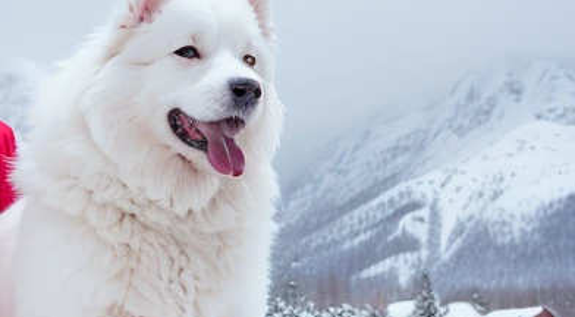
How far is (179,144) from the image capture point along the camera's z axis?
2.54 metres

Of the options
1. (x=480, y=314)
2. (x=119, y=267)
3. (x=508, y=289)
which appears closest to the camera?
(x=119, y=267)

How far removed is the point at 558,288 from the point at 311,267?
25.1 m

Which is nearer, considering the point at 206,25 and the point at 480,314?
the point at 206,25

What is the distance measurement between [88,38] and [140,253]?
1.02 meters

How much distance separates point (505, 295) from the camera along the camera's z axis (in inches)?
1627

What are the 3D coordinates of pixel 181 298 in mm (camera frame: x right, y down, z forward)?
(-390, 511, 2438)

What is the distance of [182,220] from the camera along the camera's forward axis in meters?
2.60

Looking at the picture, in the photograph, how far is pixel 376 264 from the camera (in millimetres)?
66860

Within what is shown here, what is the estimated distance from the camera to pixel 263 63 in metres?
2.88

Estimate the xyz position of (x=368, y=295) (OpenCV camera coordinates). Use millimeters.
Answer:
(4055, 6922, 34543)

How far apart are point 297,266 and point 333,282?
13.9 meters

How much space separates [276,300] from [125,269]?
1994cm

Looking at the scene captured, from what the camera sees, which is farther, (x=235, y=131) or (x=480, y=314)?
(x=480, y=314)

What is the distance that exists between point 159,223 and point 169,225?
4 centimetres

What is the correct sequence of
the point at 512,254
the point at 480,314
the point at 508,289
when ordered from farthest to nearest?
the point at 512,254
the point at 508,289
the point at 480,314

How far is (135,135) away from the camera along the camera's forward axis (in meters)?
2.55

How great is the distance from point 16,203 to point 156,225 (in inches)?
31.0

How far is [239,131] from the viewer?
259 cm

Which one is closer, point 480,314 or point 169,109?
point 169,109

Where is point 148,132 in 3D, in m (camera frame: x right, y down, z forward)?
(-0.54, -0.10, 2.57)

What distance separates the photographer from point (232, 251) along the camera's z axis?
2.62 metres

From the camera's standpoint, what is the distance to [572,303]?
4132cm
